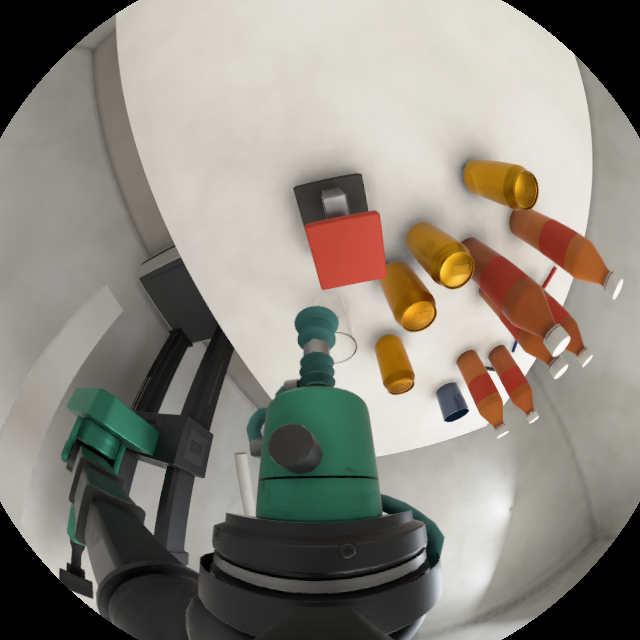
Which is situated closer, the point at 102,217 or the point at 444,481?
the point at 102,217

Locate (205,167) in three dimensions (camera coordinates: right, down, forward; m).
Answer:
(-0.165, -0.220, 0.237)

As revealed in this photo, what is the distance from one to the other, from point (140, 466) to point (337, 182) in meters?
1.312

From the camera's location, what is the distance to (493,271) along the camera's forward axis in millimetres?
236

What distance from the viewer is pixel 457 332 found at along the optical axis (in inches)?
17.69

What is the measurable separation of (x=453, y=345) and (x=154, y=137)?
735mm

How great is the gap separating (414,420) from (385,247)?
69.8 cm

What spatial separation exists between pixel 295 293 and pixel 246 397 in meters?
1.830

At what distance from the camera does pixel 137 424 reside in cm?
43.8

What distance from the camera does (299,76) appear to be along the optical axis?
161 mm

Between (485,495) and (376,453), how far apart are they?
1.536 m

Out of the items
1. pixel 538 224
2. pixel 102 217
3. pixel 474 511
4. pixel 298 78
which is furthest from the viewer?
pixel 474 511

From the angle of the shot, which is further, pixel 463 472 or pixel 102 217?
pixel 463 472

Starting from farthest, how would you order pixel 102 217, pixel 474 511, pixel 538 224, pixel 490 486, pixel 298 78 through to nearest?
pixel 490 486
pixel 474 511
pixel 102 217
pixel 538 224
pixel 298 78

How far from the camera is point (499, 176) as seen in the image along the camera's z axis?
16.4 cm

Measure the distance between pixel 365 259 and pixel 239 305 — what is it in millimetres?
288

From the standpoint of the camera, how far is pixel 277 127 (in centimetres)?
21.2

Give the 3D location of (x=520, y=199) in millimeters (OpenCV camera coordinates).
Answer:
(240, -144, 159)

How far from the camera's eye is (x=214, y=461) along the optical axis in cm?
120.3

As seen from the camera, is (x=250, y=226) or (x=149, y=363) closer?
(x=250, y=226)

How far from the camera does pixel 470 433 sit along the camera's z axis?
1702 mm

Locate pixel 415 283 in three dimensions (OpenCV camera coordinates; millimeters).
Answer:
(127, -49, 275)

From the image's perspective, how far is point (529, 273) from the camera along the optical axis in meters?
0.342
